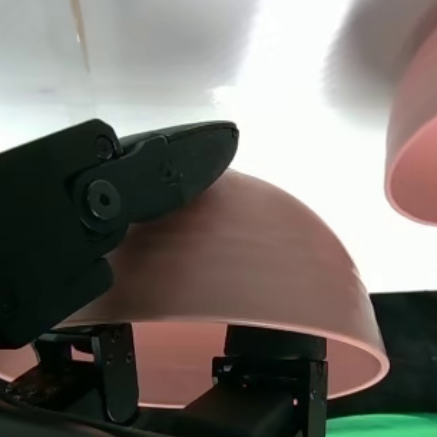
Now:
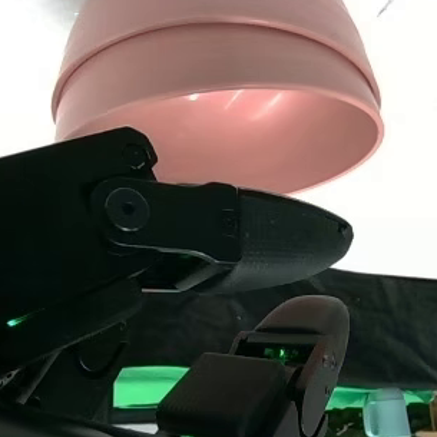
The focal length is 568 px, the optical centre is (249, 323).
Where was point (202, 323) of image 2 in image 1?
[400, 366]
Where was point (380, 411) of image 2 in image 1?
out of view
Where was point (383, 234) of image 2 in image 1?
out of view
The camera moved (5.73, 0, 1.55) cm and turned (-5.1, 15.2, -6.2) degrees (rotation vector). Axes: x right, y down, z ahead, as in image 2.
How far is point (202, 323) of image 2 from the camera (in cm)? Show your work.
Same point in image 1: (400, 366)
Lens distortion: small
Corrected for the turn = (400, 366) rotated by (5.1, -15.2, 6.2) degrees = (243, 322)
Disparity in x = 243 - 202 = 41 px
Pixels from centre = 243 - 249 = -6 px
Depth = (focal length * move right - pixels from centre * move ahead) / disparity = (568 * 5.73 - (-6) * 1.55) / 41 = (3254.64 - (-9.3)) / 41 = 3263.94 / 41 = 79.6 cm
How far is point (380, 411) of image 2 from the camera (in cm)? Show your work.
Same point in image 1: out of view, so can't triangulate
Depth by eye: about 95.5 cm
